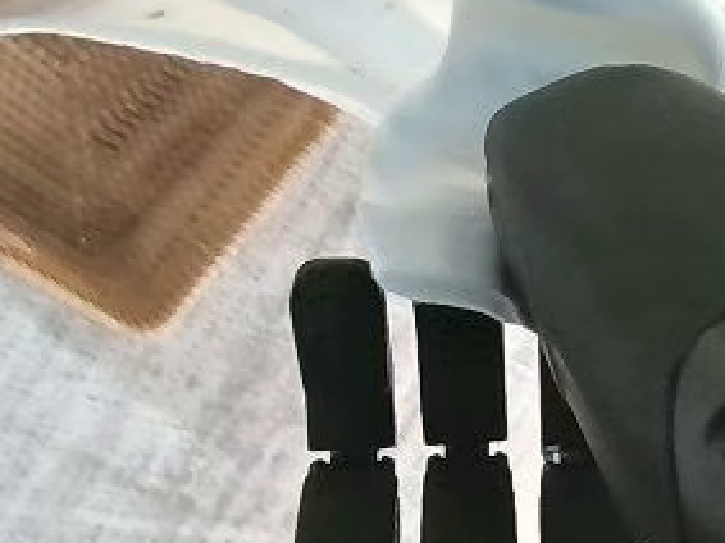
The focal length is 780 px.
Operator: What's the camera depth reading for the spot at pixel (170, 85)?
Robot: approximately 606 millimetres
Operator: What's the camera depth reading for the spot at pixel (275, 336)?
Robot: approximately 1040 millimetres
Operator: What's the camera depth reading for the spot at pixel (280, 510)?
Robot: approximately 1157 millimetres
